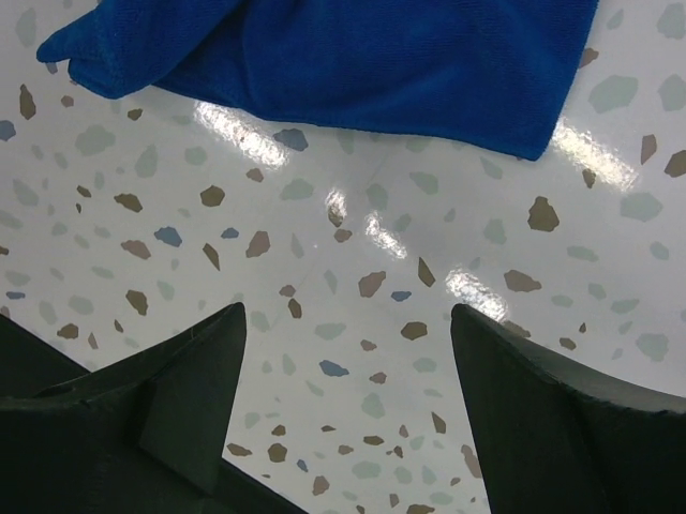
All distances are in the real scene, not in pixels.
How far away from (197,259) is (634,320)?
25.9 centimetres

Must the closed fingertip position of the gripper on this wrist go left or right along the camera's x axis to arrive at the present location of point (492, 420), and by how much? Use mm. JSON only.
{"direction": "right", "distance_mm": 37}

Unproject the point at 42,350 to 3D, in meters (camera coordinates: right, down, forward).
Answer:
(-0.234, 0.066, 0.315)

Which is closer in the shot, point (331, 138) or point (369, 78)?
point (369, 78)

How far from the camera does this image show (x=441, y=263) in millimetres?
240

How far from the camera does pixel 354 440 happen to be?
0.963ft

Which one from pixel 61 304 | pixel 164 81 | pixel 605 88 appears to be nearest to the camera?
pixel 605 88

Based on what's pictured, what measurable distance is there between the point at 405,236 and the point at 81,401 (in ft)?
0.63

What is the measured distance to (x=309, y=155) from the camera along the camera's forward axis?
0.765 ft

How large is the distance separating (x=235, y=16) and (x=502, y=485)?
218 millimetres

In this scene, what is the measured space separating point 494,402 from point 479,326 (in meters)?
0.02

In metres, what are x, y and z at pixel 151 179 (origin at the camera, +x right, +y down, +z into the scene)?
(-0.121, -0.051, 0.255)

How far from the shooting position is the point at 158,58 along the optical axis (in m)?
0.18

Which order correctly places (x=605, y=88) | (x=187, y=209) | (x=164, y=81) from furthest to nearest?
(x=187, y=209), (x=164, y=81), (x=605, y=88)

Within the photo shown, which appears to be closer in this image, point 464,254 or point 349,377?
point 464,254

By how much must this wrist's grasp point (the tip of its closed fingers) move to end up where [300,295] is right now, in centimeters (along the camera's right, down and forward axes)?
(-3.0, 0.2, 11.3)

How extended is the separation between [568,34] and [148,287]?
0.28 m

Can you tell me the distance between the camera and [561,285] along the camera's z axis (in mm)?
232

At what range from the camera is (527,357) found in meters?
0.09

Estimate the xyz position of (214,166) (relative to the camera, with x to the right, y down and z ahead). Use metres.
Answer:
(-0.080, -0.057, 0.245)

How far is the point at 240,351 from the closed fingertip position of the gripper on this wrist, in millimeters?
38

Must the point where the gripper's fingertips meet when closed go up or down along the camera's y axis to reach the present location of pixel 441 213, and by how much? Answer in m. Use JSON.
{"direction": "up", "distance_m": 0.045}

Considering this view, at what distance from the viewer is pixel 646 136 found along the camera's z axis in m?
0.20

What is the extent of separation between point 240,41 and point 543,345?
0.762ft

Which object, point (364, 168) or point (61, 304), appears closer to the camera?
point (364, 168)

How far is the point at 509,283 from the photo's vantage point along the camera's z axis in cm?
23.7

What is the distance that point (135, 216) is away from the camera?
0.27 meters
